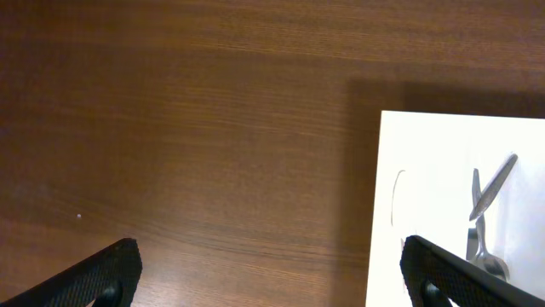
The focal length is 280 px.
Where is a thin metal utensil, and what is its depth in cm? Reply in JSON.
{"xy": [492, 188], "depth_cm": 32.5}
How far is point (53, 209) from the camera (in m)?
0.409
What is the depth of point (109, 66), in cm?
39.5
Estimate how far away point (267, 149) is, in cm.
36.3
